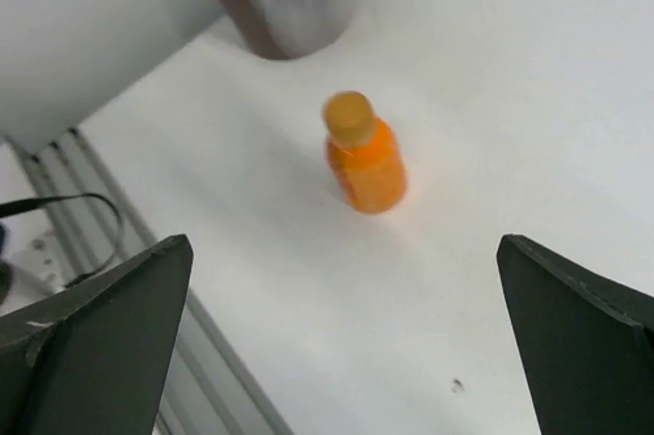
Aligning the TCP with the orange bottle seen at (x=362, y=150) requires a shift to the right.
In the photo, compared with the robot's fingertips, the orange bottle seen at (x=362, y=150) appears higher.
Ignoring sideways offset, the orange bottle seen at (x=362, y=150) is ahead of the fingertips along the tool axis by 20.8 cm.
